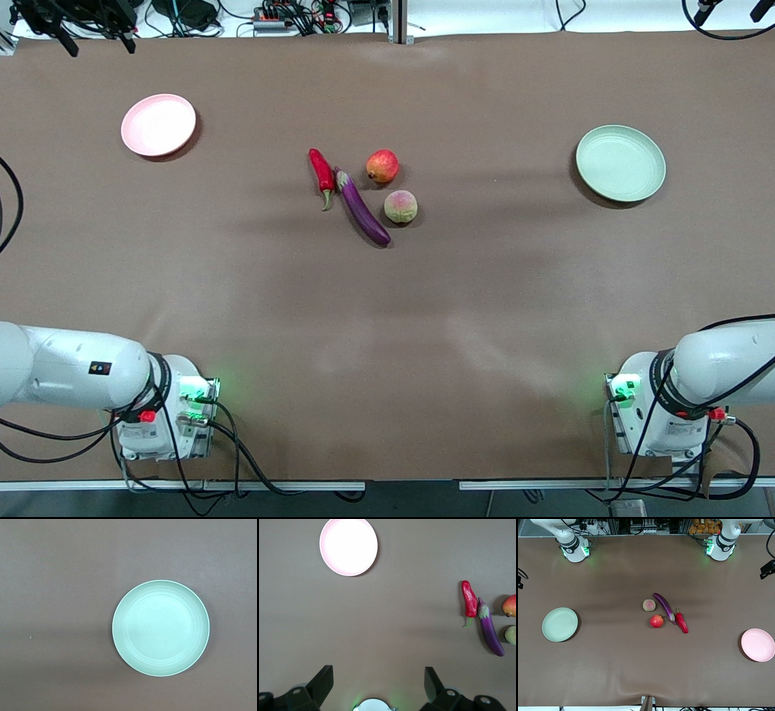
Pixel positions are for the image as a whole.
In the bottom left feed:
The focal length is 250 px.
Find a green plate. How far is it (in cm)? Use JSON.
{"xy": [161, 628], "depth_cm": 58.9}
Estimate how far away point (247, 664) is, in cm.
60.7
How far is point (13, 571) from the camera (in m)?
0.573
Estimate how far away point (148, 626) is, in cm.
58.8
